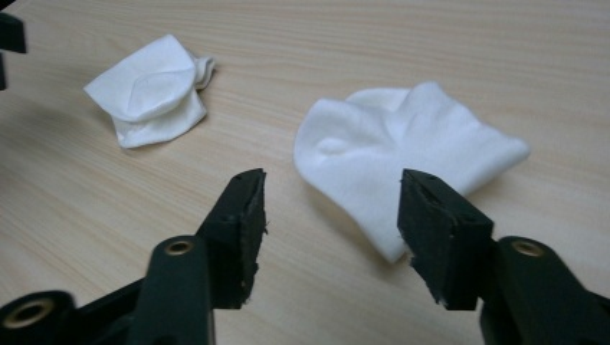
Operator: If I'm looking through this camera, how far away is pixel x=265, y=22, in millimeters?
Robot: 277 millimeters.
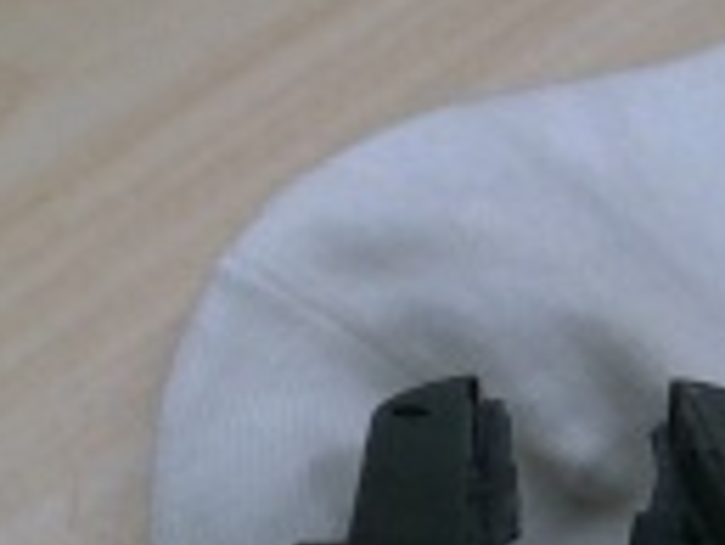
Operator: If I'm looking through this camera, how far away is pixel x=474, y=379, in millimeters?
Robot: 97 millimeters.
